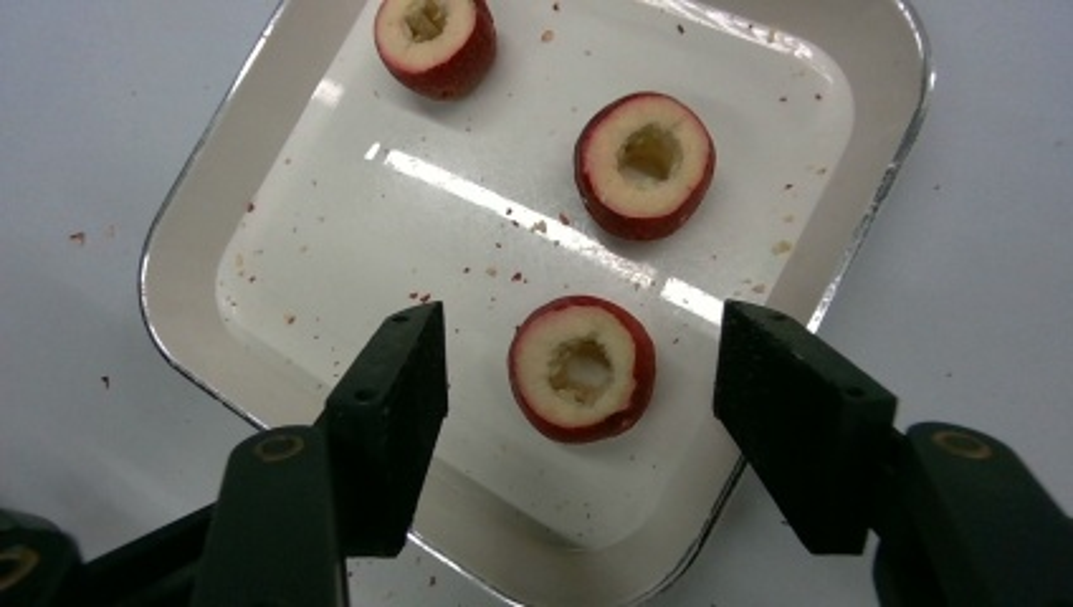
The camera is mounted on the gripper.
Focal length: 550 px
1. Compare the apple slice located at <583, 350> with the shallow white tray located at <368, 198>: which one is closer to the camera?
apple slice
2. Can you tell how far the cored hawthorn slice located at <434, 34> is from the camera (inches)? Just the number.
5.3
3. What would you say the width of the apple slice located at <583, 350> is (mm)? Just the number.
29
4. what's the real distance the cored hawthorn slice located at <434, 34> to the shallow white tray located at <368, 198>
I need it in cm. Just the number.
4.5
